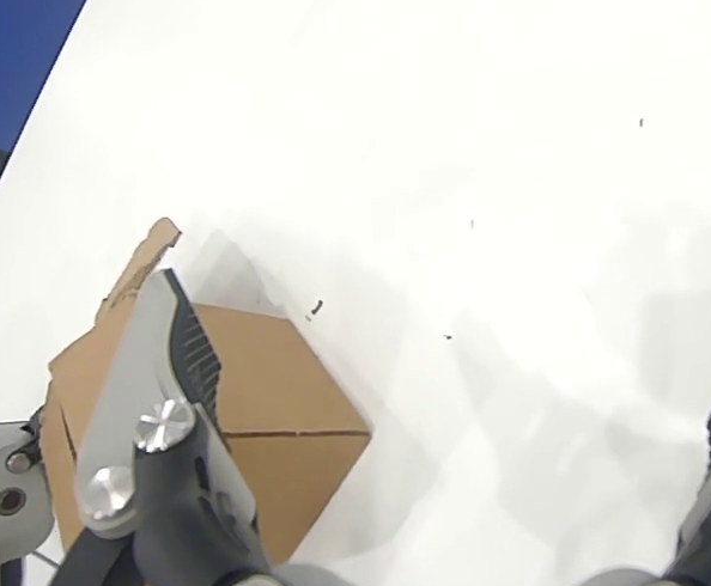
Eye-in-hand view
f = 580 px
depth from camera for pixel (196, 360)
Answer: approx. 10.9 centimetres
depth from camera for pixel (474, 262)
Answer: approx. 22.7 centimetres
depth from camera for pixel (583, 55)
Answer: approx. 21.6 centimetres
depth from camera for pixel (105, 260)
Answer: approx. 42.1 centimetres
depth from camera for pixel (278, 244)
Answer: approx. 30.8 centimetres
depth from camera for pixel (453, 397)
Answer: approx. 22.0 centimetres
